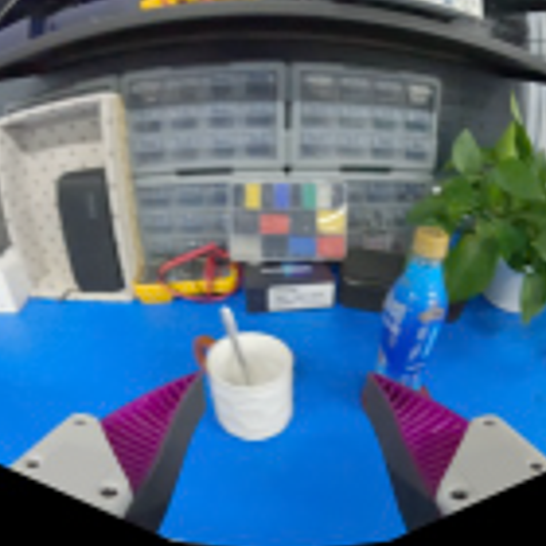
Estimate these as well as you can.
Operator: Tell me the distance between the camera and the surface at <532, 325>. A rough figure will do.
Robot: 47 centimeters
Operator: Need to know the nearer one: the surface at <44, 33> or the surface at <333, 466>.
Robot: the surface at <333, 466>
Operator: From this vantage point, how far off is the surface at <274, 395>? A rough figure will do.
Robot: 31 centimeters
Operator: Depth estimate for the surface at <310, 189>, please. A rough figure will do.
Robot: 55 centimeters
